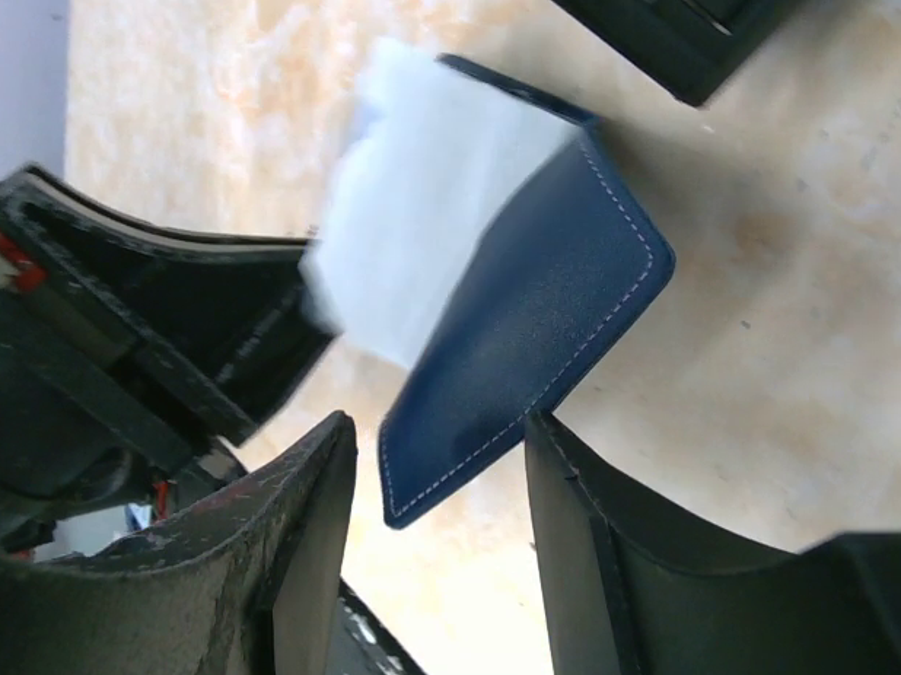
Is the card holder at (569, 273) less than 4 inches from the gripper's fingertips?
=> Yep.
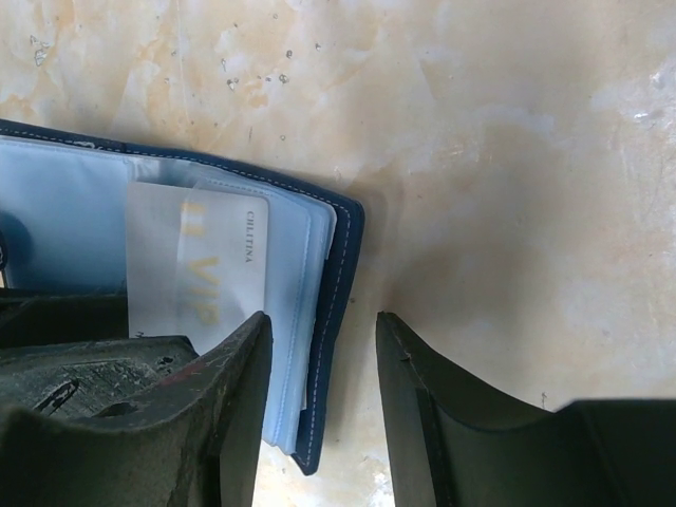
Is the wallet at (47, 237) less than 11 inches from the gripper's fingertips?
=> Yep.
